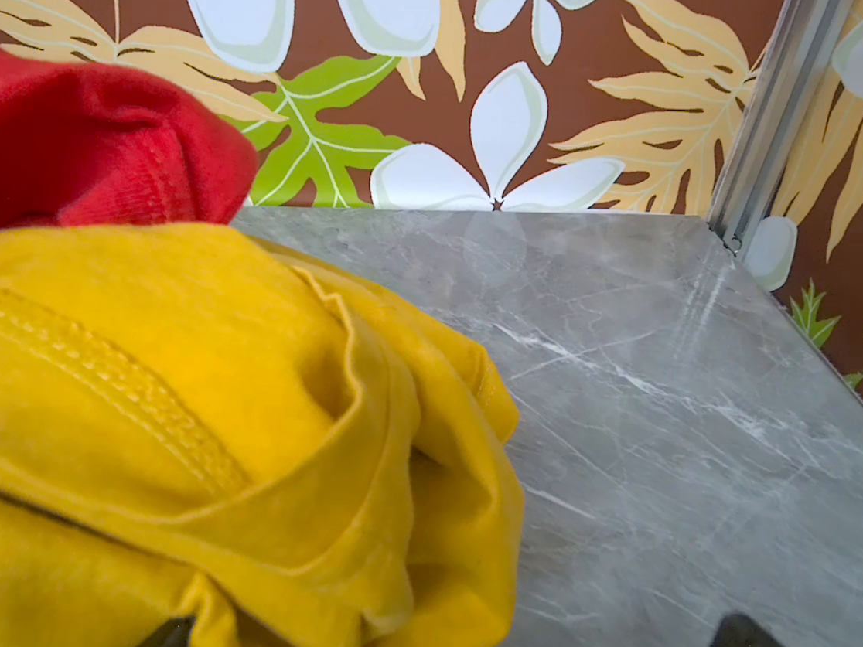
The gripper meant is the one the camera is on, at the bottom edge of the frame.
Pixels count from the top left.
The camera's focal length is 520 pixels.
- tool-frame planar gripper move to the cloth at (255, 430): left 2.7 centimetres; up 4.4 centimetres
- lens-to-cloth at (255, 430) distance: 7.5 centimetres
